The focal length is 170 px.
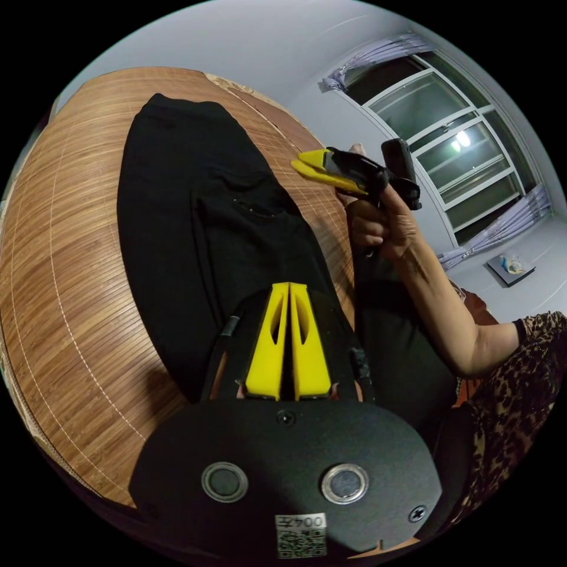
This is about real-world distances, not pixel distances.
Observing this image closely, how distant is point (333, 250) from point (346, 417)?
403 mm

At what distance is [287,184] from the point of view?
0.386m

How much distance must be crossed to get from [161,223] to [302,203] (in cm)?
33.9

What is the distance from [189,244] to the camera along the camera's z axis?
0.160 m

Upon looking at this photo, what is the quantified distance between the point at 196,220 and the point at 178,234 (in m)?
0.027

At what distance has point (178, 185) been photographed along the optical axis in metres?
0.161

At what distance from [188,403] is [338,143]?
5.836 feet

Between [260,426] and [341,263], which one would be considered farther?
[341,263]

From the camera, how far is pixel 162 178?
0.148m

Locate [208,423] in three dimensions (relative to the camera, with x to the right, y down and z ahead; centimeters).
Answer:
(-2.7, 4.6, 4.2)

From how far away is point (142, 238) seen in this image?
12.7cm

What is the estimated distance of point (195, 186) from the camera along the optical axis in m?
0.173

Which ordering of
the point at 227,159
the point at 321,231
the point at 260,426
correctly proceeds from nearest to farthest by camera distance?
the point at 260,426 < the point at 227,159 < the point at 321,231

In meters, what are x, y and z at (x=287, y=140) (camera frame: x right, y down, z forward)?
(0.001, -0.652, 0.556)

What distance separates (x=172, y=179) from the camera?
0.156 m

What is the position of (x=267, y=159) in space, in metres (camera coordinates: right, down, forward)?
(-0.055, -0.357, 0.374)

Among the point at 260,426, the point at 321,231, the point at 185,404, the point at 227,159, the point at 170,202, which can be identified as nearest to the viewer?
the point at 260,426

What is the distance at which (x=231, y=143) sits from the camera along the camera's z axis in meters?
0.243

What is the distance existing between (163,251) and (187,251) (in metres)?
0.026

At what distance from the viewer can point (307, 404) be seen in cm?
5.0

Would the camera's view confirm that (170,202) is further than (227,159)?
No

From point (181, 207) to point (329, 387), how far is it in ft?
0.726

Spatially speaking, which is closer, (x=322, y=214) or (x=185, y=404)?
(x=185, y=404)
